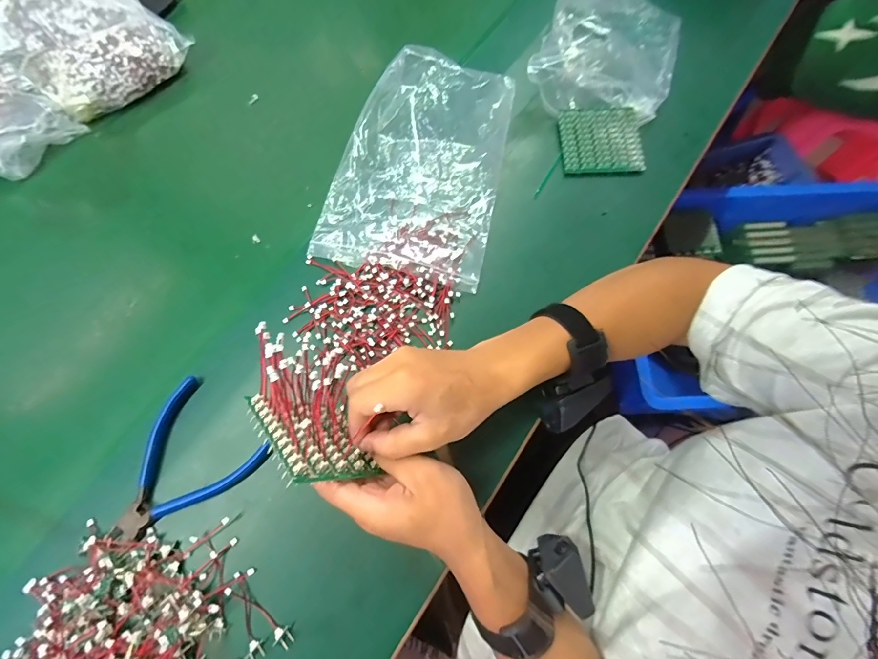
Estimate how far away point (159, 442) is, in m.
0.324
